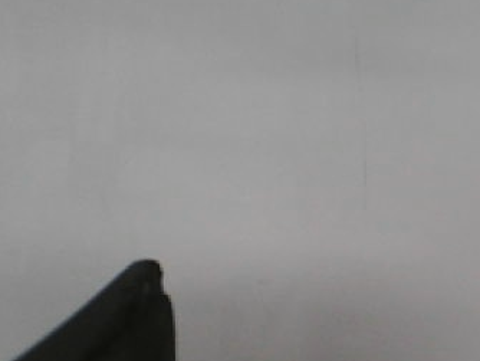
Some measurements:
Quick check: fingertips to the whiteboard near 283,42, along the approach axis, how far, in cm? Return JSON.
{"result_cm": 19.8}
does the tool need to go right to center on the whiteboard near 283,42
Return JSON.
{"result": false}
